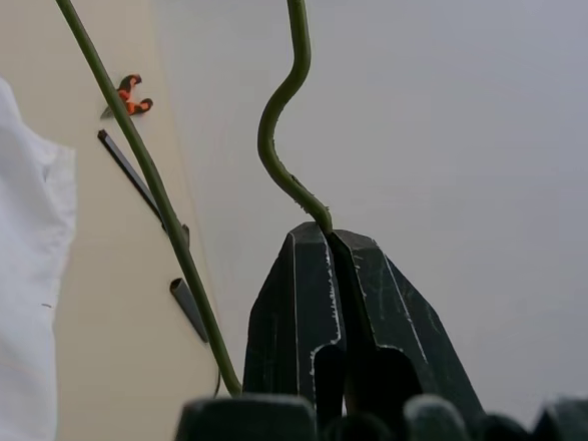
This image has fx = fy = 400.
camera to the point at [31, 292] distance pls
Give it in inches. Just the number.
12.2
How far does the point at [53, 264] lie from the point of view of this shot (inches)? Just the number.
13.7
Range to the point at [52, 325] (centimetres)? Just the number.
32.5
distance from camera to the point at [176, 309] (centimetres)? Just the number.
53.7
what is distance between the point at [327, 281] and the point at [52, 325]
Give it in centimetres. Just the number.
33.6
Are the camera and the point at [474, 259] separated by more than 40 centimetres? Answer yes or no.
yes
